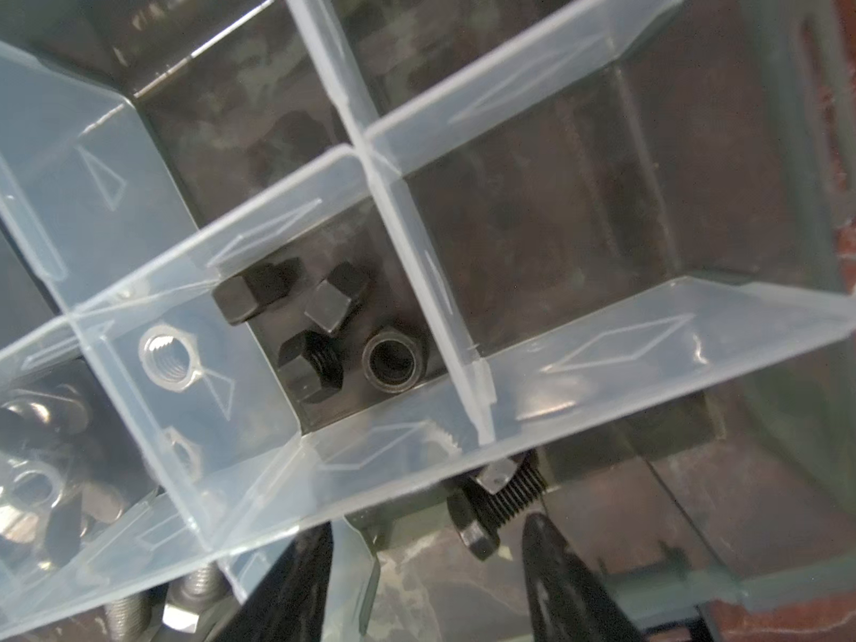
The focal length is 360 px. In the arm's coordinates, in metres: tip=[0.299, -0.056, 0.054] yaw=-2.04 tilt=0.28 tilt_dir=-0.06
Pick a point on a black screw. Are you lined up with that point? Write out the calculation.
Black screw: pixel (496, 502)
Where the gripper would land: (440, 436)
Offset right in the picture: about 0.021 m
Offset up in the picture: about -0.014 m
Picture right, in the arm's axes = (cos(yaw), sin(yaw)) = (cos(-2.04), sin(-2.04)) = (-0.452, -0.892)
Picture up, in the arm's axes = (-sin(yaw), cos(yaw)) = (0.892, -0.452)
Move = offset right * picture right + offset up * picture up = 0.021 * (-0.452, -0.892) + (-0.014) * (0.892, -0.452) = (-0.022, -0.012) m
Target = tip + move = (0.299, -0.056) + (-0.022, -0.012) = (0.277, -0.068) m
Length of the move = sqrt((-0.022)^2 + (-0.012)^2) = 0.025 m
Lined up (within 0.02 m)? 0.025 >= 0.02, so no
